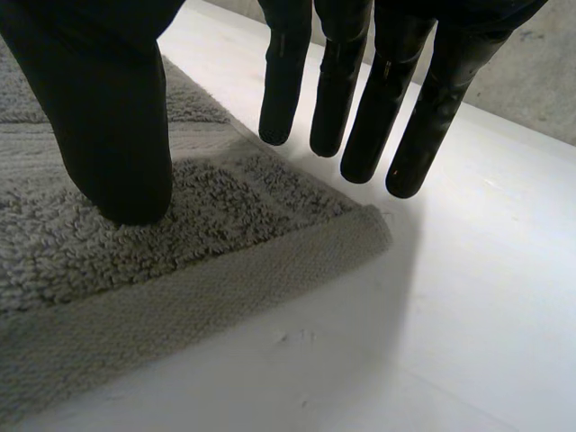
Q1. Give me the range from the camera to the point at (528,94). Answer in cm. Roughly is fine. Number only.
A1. 51

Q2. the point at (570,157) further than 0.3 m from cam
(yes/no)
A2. yes

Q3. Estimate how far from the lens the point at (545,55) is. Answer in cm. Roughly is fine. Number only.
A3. 48

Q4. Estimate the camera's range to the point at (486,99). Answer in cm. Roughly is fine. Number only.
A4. 53

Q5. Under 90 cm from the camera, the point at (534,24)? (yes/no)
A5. yes

